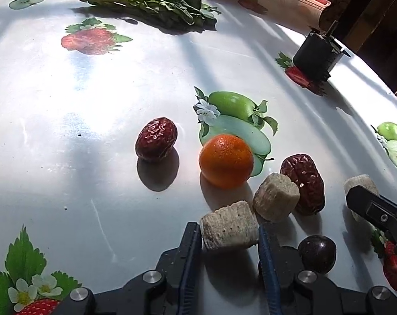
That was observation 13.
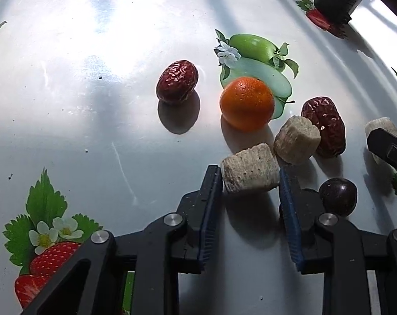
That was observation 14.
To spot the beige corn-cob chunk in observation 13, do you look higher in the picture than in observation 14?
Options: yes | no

no

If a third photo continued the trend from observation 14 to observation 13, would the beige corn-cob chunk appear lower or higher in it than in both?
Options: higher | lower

lower

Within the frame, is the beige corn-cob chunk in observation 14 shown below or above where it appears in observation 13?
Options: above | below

above

